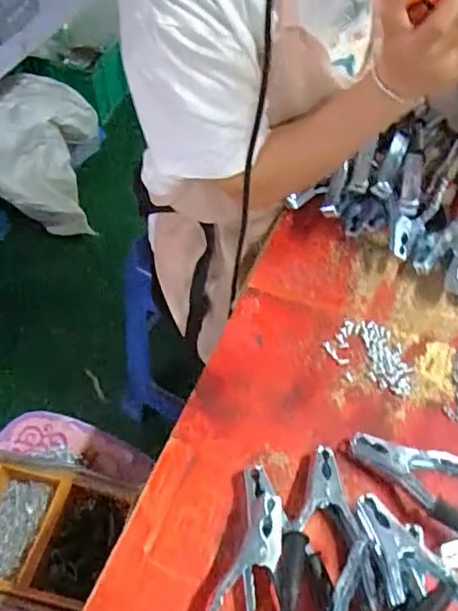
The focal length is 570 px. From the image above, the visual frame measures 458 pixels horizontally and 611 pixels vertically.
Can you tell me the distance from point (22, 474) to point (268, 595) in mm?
462

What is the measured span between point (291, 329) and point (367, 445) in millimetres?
152

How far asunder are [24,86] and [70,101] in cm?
13.6

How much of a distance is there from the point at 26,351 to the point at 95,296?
0.810 ft

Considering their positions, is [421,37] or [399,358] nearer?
[421,37]

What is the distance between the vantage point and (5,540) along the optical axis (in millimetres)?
795

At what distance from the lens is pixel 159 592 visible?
0.497 m

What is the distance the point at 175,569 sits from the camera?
0.507 meters

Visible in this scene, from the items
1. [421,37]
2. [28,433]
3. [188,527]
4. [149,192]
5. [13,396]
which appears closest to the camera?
[421,37]

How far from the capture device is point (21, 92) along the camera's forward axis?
166.5 cm

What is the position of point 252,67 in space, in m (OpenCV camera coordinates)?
(0.023, -0.231, 0.543)

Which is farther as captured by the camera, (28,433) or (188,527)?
(28,433)

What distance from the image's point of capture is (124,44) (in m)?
0.564

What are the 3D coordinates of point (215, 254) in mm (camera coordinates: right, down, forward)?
(-18, -69, 771)

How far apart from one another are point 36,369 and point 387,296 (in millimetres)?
1215

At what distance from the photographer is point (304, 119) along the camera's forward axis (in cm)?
59.7

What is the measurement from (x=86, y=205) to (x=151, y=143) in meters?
1.067

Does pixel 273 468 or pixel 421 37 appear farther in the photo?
pixel 273 468

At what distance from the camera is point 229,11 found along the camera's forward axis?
53.2cm

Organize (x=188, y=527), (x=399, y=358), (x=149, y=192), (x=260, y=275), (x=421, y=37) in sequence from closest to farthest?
1. (x=421, y=37)
2. (x=188, y=527)
3. (x=399, y=358)
4. (x=260, y=275)
5. (x=149, y=192)

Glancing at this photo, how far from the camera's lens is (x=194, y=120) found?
59.0cm

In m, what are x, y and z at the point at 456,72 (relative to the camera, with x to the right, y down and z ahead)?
(0.194, -0.199, 0.475)

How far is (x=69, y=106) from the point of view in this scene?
1725mm
